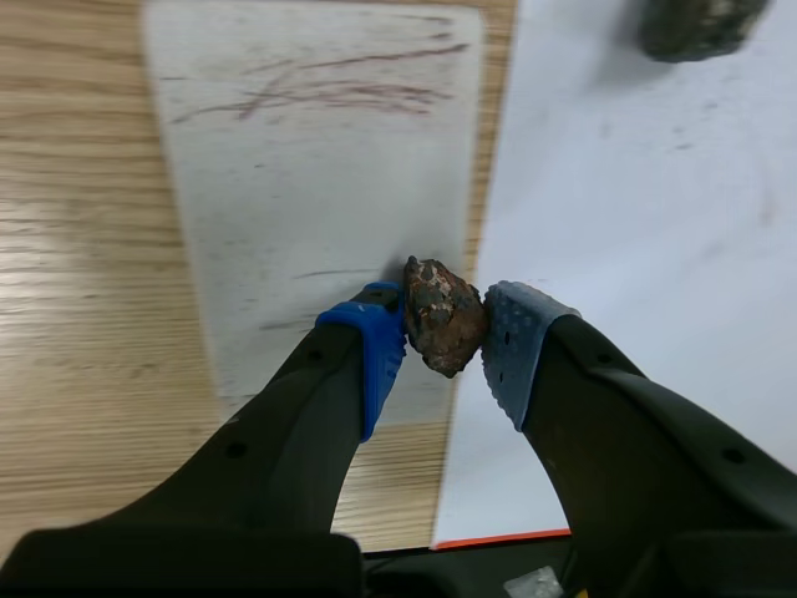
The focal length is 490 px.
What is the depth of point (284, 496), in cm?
7.7
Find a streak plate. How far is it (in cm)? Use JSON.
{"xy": [313, 187], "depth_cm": 9.9}
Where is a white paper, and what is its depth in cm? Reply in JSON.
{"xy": [648, 224], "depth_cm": 12.6}
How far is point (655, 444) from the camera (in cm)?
7.8
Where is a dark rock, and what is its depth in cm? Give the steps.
Pixel: (697, 23)
Edges: (636, 31), (751, 31)
Size in pixels = 751 - 636 = 115 px
Actual size ≈ 2.1 cm
Depth = focal length · actual size / size in pixels = 490 · 2.1 / 115 = 8.9 cm
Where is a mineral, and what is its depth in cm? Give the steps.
Pixel: (442, 315)
Edges: (404, 292), (478, 347)
Size in pixels = √((478 - 404)² + (347 - 292)²) = 92 px
Actual size ≈ 2.5 cm
Depth = focal length · actual size / size in pixels = 490 · 2.5 / 92 = 13.3 cm
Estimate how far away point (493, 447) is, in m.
0.162
